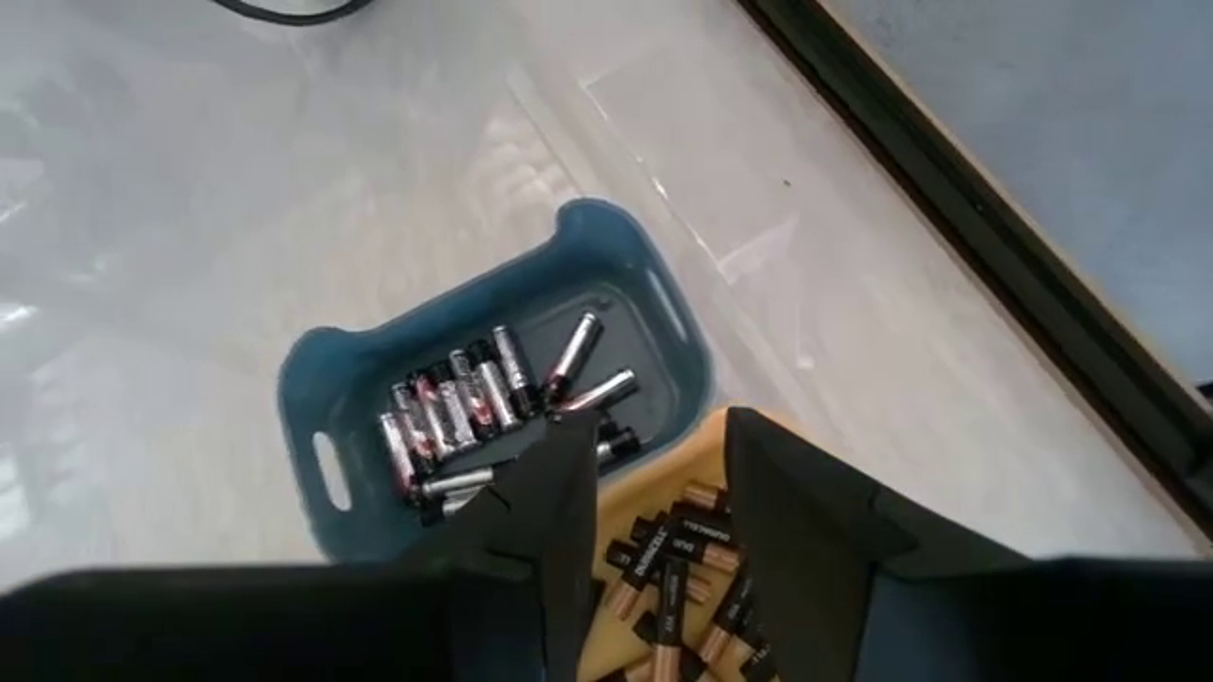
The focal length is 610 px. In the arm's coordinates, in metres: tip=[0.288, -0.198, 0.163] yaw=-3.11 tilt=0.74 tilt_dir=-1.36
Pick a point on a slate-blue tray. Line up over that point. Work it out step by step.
Slate-blue tray: pixel (342, 379)
Spot straight below the gripper: (688, 517)
Error right in the picture ≈ -0.146 m
Error up in the picture ≈ 0.059 m
Picture right, in the arm's axes = (cos(yaw), sin(yaw)) = (cos(-3.11), sin(-3.11)) = (-1.000, -0.032)
Picture up, in the arm's axes = (-sin(yaw), cos(yaw)) = (0.032, -1.000)
Move = error right * picture right + error up * picture up = -0.146 * (-1.000, -0.032) + 0.059 * (0.032, -1.000) = (0.148, -0.054) m
Target = tip + move = (0.288, -0.198) + (0.148, -0.054) = (0.436, -0.252) m
Length of the move = sqrt(0.148^2 + (-0.054)^2) = 0.158 m
Already lined up (within 0.02 m)? 0.158 >= 0.02, so no
